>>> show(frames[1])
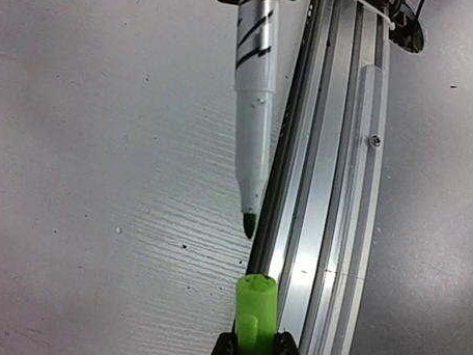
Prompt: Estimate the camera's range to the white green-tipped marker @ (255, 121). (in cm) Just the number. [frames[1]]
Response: 8.0

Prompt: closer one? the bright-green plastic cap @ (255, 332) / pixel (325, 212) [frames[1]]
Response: bright-green plastic cap @ (255, 332)

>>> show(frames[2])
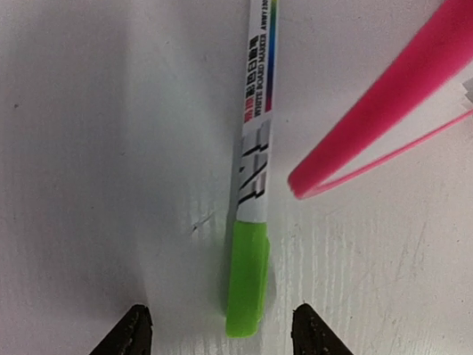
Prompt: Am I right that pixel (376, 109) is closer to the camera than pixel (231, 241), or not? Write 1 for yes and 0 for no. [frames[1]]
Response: 0

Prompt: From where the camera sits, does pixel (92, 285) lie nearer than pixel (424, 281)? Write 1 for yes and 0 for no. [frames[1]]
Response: 1

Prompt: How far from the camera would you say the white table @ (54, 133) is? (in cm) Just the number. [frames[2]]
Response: 8.6

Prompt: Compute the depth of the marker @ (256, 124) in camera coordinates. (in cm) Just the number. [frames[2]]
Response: 9.9

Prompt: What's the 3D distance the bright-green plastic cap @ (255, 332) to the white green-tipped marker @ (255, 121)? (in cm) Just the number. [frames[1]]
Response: 5.3

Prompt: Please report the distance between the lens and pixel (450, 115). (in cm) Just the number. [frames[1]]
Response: 36.3

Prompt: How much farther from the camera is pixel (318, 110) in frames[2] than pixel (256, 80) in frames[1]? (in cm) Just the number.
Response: 3.7

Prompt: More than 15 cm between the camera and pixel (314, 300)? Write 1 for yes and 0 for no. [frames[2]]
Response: 0

